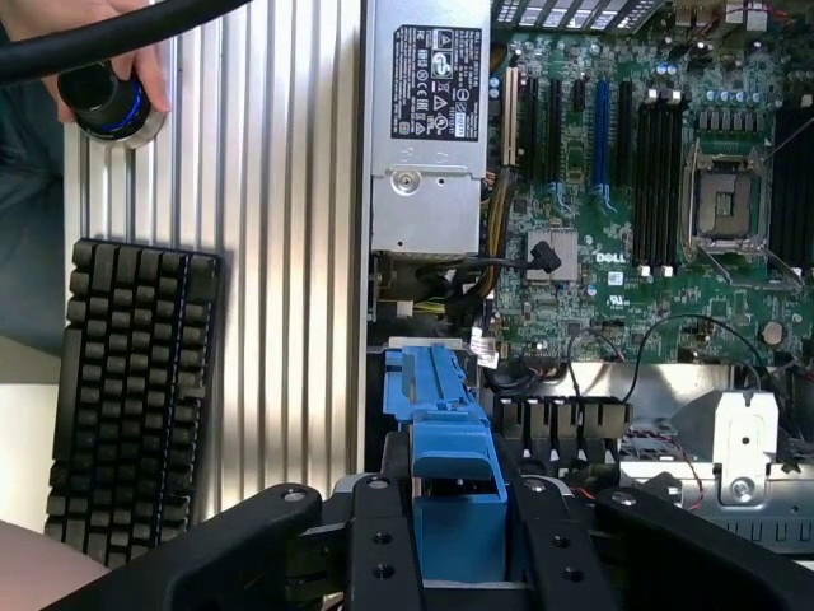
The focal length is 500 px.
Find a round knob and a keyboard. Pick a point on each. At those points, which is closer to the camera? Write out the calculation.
Round knob: pixel (108, 102), depth ≈ 38.5 cm
Keyboard: pixel (127, 395), depth ≈ 42.5 cm
Comparison: 38.5 < 42.5
Closer to the camera: round knob
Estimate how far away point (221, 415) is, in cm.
46.1
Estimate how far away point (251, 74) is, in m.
0.446
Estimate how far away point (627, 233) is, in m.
0.442
